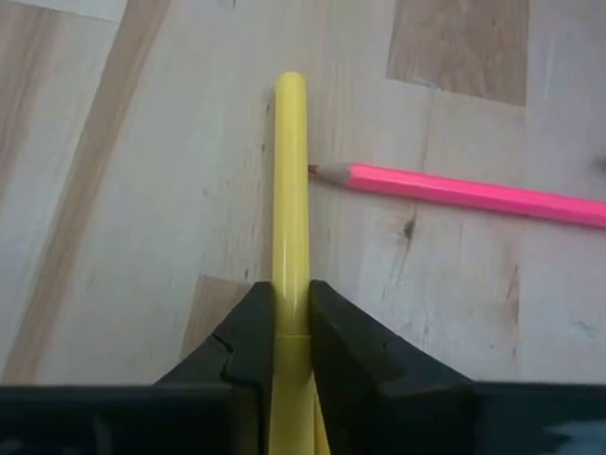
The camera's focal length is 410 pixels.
Operator: If x were measured leftward from the right edge, which of the pink pencil located at (486, 197) and the image centre would have the higher x, the centre or the object?
A) the object
B) the centre
Robot: B) the centre
Operator: If the arm must approach the yellow marker located at (291, 190) from the side without crossing over the pink pencil located at (486, 197) in the image, should it come from the left or right?
A) right
B) left
Robot: B) left
